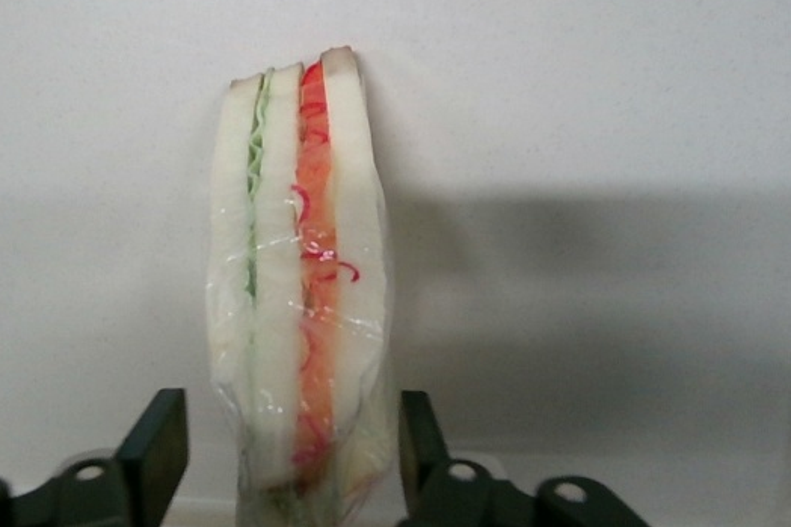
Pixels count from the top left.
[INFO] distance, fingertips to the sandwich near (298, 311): 33 millimetres
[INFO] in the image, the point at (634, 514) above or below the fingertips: below
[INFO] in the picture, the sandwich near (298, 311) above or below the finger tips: above
